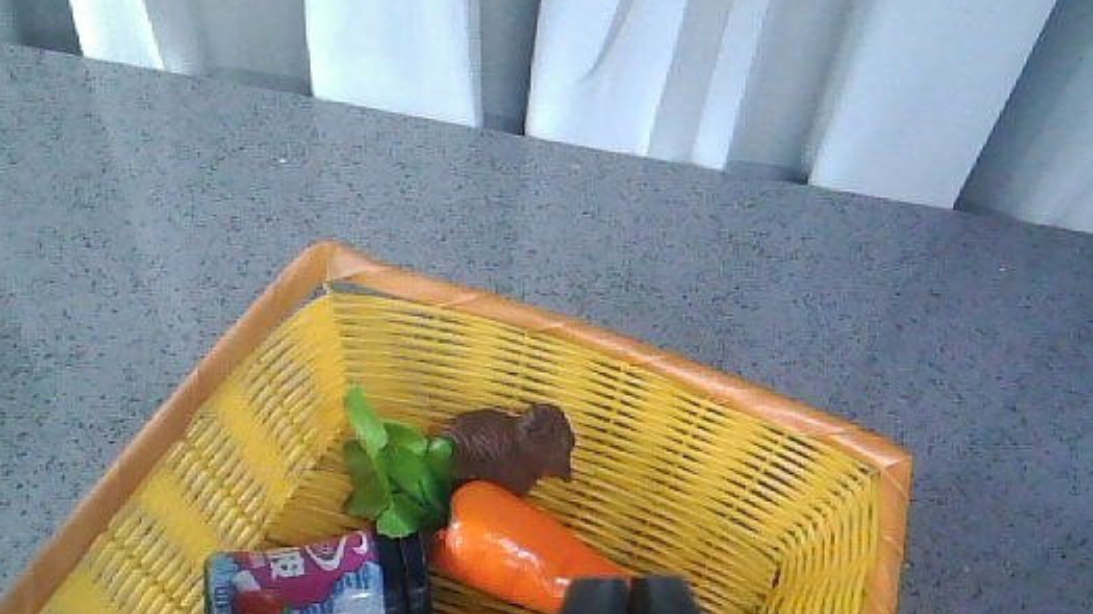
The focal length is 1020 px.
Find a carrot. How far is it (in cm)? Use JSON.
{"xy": [500, 542], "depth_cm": 40.0}
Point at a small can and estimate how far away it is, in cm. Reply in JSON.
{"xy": [348, 594], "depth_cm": 37.9}
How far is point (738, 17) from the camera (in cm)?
58.0
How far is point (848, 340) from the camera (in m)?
0.581
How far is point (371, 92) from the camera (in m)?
0.623
